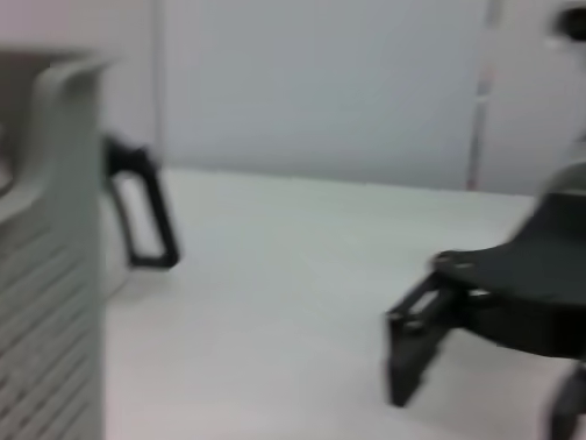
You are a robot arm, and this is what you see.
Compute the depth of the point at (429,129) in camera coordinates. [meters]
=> 0.831 m.
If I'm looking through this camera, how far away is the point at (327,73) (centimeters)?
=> 82.9 cm.
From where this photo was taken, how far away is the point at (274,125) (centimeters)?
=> 85.8 cm.
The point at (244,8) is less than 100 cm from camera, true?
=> Yes.
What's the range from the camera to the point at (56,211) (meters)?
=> 0.251 m.
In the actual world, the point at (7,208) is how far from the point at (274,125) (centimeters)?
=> 65.8 cm.
